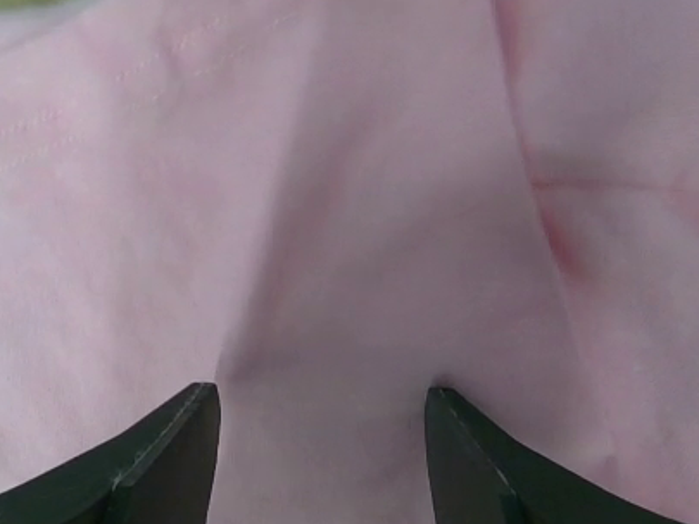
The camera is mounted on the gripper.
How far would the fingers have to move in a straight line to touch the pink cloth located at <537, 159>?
2.7 in
